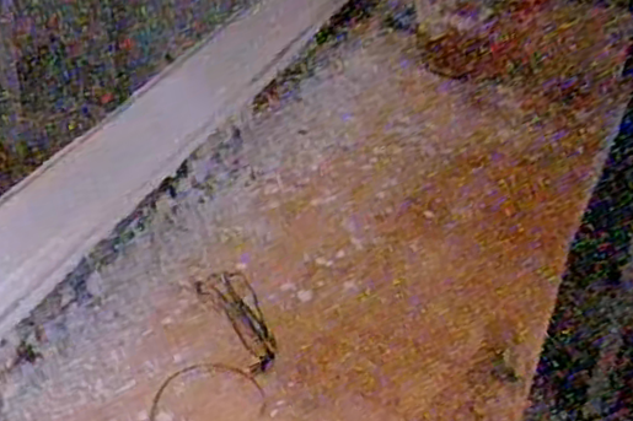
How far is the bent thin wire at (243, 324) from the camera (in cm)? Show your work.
Opposite edges: (209, 274), (271, 365)
Actual size ≈ 11.6 cm
Apparent size = √((271 - 209)² + (365 - 274)²) = 110 px
Focal length ≈ 830 px
Depth = focal length · actual size / apparent size = 830 · 11.6 / 110 = 87.5 cm
